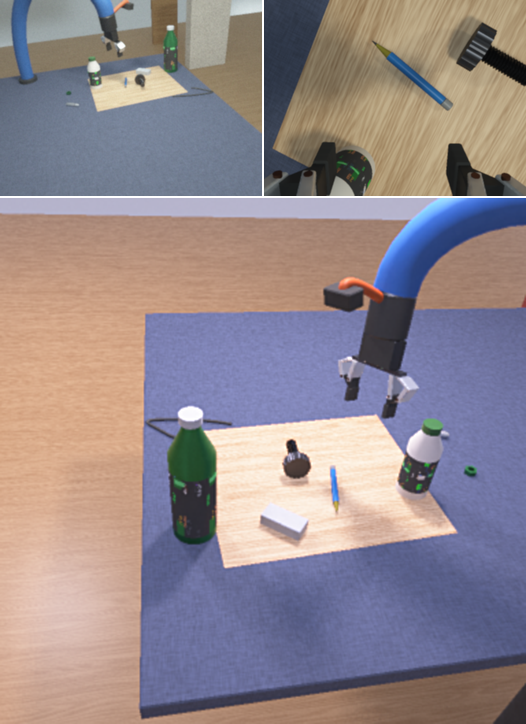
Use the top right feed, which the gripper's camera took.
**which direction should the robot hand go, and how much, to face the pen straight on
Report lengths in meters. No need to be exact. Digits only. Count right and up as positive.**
0.03, 0.01

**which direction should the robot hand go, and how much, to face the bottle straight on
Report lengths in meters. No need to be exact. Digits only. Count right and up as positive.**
-0.04, -0.07

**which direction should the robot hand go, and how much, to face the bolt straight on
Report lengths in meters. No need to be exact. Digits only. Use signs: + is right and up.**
0.10, 0.04

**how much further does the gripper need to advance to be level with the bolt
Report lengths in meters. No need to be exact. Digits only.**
0.12

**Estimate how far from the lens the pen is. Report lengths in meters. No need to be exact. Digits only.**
0.31

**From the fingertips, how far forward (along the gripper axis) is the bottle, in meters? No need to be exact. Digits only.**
0.09

